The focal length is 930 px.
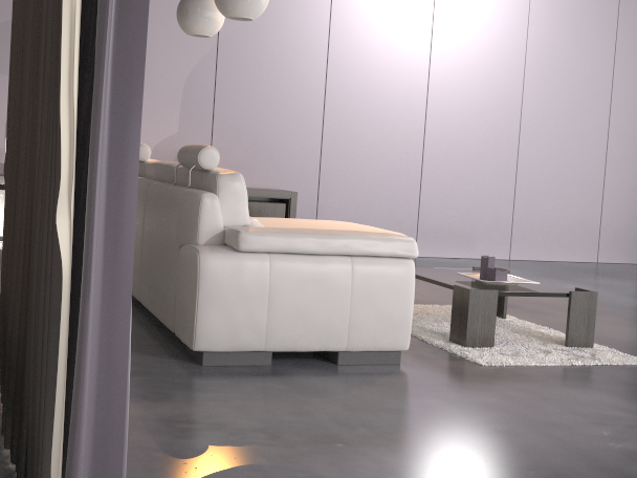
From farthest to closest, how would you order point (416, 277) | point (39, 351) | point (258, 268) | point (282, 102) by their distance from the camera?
1. point (282, 102)
2. point (416, 277)
3. point (258, 268)
4. point (39, 351)

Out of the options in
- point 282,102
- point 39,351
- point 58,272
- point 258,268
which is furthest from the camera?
point 282,102

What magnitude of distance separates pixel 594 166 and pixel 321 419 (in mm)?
6920

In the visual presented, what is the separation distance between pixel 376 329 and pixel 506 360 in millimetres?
686

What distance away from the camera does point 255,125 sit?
7.93 meters

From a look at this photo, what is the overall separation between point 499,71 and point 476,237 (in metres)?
1.56

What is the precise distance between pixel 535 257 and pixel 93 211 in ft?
25.2

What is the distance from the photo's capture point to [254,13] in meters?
4.91

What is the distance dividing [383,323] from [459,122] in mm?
5133

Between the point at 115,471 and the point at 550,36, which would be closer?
the point at 115,471

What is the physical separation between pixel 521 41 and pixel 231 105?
2.90 metres

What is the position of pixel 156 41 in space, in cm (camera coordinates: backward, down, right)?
(-754, -163, -133)

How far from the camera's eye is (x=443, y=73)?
8534 mm

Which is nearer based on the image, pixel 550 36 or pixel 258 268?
pixel 258 268

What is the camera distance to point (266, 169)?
315 inches

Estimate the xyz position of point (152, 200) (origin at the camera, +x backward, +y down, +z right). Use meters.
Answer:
(-4.35, -0.18, -0.79)

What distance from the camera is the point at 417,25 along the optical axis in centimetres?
838

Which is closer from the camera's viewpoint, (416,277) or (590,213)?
(416,277)

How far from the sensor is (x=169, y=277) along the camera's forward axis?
12.9 ft

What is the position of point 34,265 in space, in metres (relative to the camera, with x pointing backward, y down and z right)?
(-1.77, 0.05, -0.55)

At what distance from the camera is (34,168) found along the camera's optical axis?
201 cm

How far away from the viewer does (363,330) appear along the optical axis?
379 cm

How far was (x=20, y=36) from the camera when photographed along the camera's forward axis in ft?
8.95
